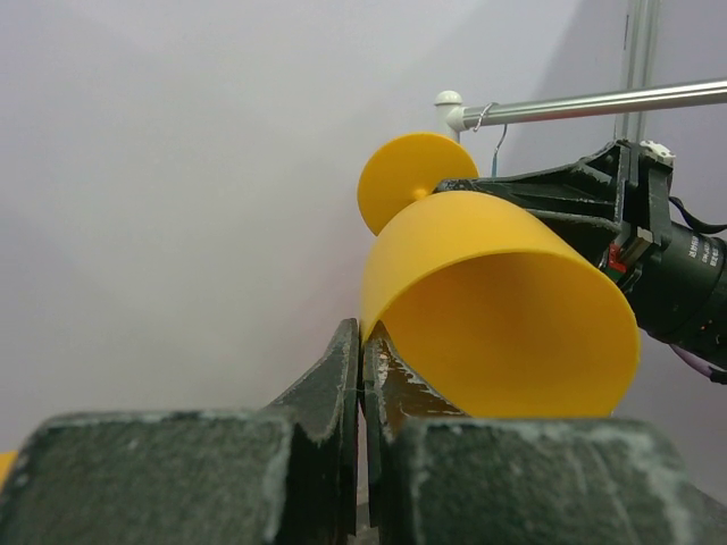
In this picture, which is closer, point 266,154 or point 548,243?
point 548,243

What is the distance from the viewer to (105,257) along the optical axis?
0.469 metres

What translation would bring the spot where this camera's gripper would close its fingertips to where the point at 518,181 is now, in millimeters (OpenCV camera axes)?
(77, -65, 75)

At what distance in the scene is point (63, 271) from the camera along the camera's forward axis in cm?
45.9

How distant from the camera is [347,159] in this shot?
545 mm

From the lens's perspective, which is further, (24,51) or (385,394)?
(24,51)

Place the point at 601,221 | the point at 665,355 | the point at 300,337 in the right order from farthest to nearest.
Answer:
the point at 665,355 → the point at 300,337 → the point at 601,221

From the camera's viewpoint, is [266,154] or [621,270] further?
[266,154]

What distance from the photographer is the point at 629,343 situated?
0.125m

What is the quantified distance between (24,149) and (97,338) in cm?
20.4

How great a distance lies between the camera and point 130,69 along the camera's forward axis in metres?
0.440

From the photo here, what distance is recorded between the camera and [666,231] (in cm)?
19.7

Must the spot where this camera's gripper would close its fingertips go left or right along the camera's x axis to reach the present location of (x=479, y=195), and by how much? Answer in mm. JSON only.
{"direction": "right", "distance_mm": 42}

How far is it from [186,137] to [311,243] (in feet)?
0.597

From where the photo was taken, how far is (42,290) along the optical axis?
45.6 cm

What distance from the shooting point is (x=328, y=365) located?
0.104m

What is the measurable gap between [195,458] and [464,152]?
24.7 cm

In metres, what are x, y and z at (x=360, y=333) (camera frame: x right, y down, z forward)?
(-0.003, 0.018, 0.133)

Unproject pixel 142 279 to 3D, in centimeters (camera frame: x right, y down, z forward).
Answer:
(-25.2, 0.9, 48.7)

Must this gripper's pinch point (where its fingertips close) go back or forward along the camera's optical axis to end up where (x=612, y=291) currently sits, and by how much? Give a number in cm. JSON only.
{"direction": "back", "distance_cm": 2.5}

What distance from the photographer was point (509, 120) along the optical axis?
1.483 feet

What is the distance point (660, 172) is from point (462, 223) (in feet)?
0.531

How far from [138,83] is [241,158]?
4.82 inches

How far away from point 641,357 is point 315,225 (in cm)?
62.0

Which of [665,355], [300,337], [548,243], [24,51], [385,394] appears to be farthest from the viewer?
[665,355]

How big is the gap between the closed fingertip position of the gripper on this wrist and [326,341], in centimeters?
44.4

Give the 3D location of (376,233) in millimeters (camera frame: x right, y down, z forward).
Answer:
(4, -24, 282)
